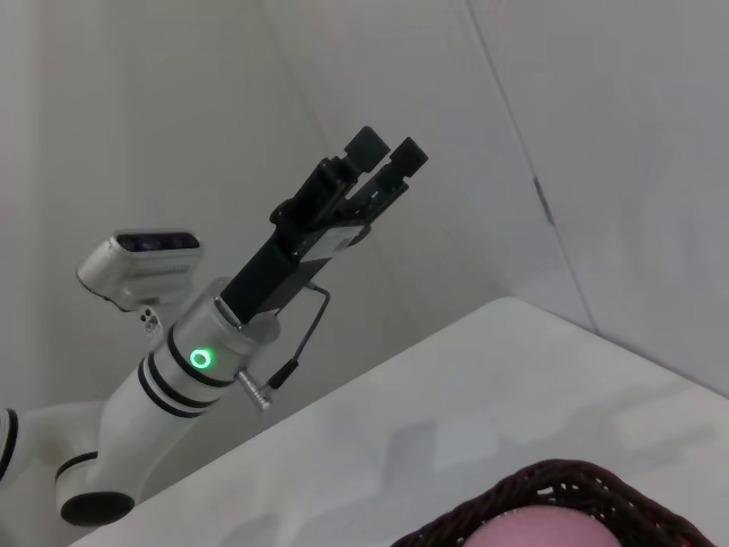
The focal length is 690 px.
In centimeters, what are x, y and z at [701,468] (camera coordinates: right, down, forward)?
(22.7, 13.4, 48.0)

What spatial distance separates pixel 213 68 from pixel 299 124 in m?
0.155

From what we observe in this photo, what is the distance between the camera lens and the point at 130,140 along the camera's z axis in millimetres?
1020

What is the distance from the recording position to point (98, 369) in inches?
43.03

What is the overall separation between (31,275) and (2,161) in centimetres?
16.8

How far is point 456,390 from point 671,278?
0.284 meters

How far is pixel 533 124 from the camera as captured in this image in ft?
1.886

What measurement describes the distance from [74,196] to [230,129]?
24.8 centimetres

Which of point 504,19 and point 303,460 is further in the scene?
point 303,460

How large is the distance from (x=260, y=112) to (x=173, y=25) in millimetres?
172

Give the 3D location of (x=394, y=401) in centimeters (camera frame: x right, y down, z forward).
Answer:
(2.5, 14.1, 76.9)

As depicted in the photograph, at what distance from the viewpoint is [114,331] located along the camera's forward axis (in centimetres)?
108.6

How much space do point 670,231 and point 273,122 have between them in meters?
0.741

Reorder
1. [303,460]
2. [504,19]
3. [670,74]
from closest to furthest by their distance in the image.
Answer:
[670,74] < [504,19] < [303,460]

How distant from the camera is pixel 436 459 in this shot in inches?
25.15

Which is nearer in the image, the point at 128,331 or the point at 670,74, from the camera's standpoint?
the point at 670,74

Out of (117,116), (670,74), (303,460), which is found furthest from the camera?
(117,116)

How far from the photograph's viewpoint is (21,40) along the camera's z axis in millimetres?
932

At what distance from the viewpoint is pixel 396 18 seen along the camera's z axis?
70.5 centimetres

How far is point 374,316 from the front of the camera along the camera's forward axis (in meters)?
1.247

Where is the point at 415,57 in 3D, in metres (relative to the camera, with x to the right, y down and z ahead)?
(0.044, -0.224, 0.713)

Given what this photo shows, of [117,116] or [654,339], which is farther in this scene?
[117,116]

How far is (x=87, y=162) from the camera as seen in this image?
39.57 inches
